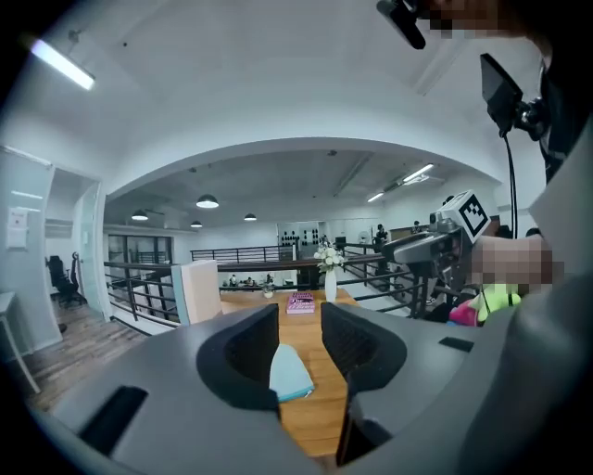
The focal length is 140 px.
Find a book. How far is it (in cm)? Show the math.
Pixel: (301, 302)
Edges: (288, 303), (314, 303)
Apparent size = 314 - 288 = 26 px
True size ≈ 15.7 cm
Distance = focal length · true size / apparent size = 140 · 15.7 / 26 = 84.5 cm
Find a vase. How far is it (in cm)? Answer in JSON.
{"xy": [330, 276], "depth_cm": 85.4}
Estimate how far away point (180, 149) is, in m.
1.156
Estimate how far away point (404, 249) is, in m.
0.184
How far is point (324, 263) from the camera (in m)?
0.785
